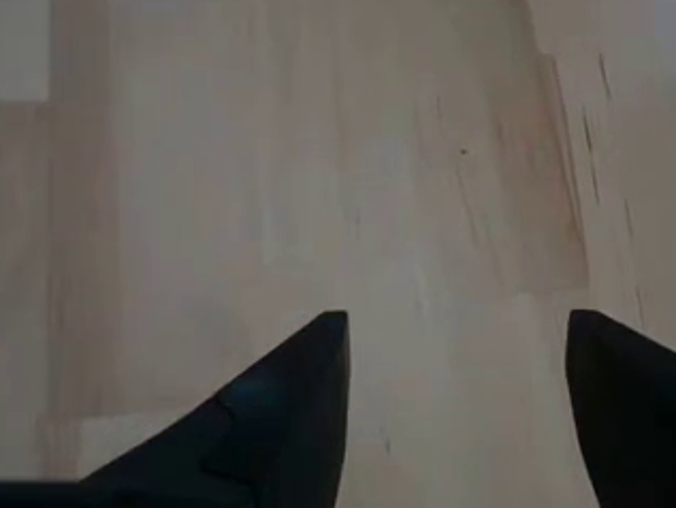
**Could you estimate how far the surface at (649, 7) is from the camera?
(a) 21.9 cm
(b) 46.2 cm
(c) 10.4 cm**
a

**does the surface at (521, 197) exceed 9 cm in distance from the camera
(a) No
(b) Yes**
b

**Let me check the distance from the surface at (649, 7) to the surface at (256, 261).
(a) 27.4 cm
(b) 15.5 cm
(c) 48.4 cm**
b

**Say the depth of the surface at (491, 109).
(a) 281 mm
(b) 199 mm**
b

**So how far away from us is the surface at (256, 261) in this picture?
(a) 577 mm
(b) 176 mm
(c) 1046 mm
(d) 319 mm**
b

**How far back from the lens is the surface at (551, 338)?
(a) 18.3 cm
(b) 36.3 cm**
a

